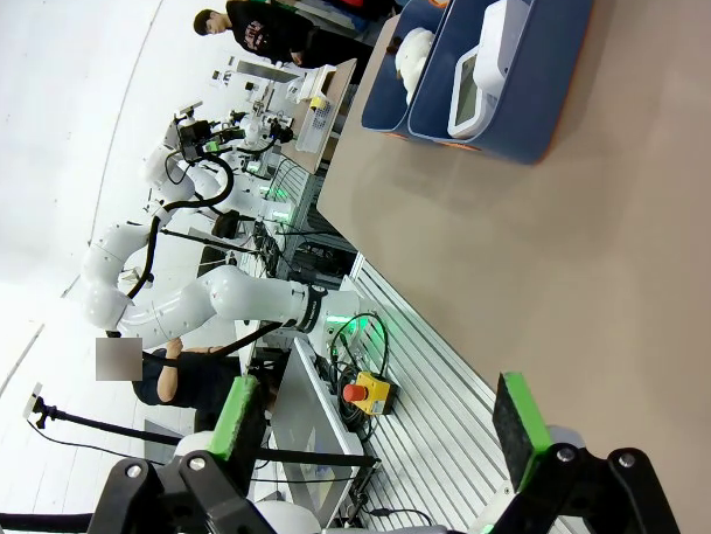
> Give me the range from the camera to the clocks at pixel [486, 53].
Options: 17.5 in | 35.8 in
17.5 in
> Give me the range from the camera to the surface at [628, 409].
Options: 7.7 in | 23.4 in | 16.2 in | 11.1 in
11.1 in
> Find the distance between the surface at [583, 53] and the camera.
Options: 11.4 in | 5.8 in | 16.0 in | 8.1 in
16.0 in
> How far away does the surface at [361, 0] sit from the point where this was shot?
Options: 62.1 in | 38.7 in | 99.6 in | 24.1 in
99.6 in
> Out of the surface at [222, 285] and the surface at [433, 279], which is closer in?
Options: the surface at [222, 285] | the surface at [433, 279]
the surface at [433, 279]
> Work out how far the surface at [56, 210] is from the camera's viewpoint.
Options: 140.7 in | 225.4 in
140.7 in
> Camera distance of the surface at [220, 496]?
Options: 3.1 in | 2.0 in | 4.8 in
3.1 in
